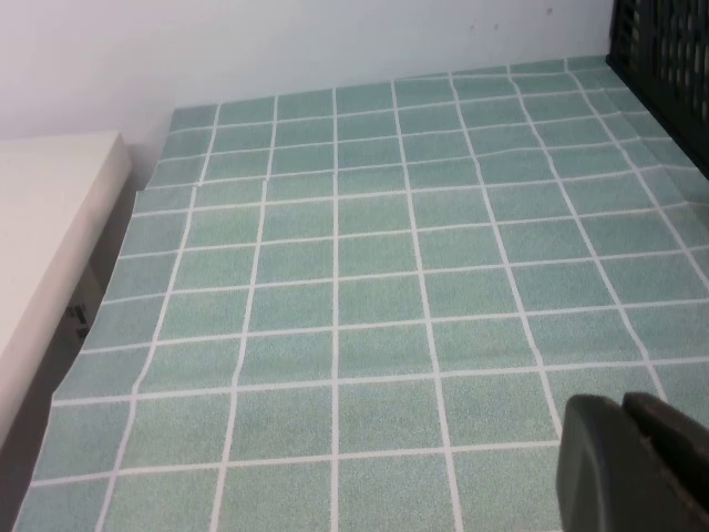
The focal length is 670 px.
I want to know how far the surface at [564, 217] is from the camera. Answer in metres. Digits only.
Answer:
0.424
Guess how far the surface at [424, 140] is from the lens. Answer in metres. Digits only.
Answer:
0.517
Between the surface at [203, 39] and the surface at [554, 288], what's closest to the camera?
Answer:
surface at [554, 288]
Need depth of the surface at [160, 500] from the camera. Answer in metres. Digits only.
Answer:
0.294
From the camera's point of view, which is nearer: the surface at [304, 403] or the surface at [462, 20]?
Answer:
surface at [304, 403]
